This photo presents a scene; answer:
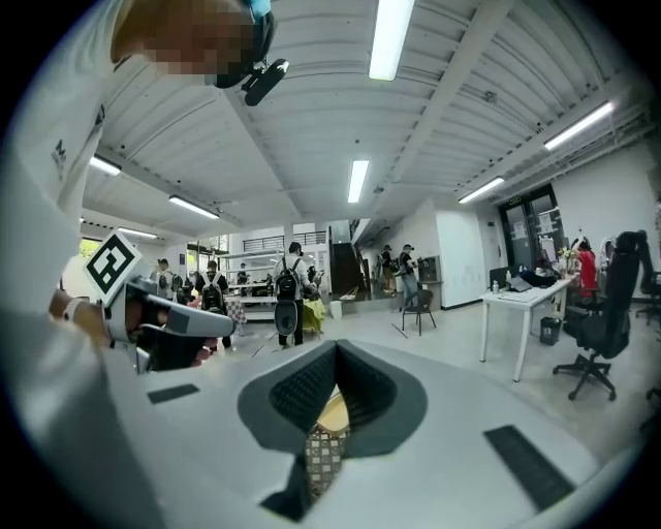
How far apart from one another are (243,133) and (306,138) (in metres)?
0.796

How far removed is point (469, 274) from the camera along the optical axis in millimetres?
3103

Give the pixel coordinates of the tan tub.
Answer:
(334, 410)

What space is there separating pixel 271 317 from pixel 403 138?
4536 millimetres

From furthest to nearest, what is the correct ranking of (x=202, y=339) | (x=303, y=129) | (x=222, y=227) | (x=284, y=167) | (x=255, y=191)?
(x=222, y=227) > (x=255, y=191) > (x=284, y=167) > (x=303, y=129) > (x=202, y=339)

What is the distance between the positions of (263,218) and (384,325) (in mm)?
4133

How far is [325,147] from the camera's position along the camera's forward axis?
6.282 ft

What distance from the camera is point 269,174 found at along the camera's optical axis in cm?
213.7

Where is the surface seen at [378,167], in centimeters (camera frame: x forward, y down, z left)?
(245.8, -168.9, -74.2)

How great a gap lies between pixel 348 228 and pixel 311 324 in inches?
151.21

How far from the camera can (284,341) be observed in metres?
2.220

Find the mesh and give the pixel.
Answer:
[322,455]

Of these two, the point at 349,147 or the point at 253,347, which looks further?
the point at 253,347

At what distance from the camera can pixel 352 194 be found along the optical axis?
257.9 cm

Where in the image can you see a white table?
(516,305)

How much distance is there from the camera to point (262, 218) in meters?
4.084

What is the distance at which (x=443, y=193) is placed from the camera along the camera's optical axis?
329.7 centimetres

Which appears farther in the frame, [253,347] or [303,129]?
[253,347]

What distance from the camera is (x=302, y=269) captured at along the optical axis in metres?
2.208

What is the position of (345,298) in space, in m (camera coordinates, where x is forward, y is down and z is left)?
(3.925, 0.891, -0.230)
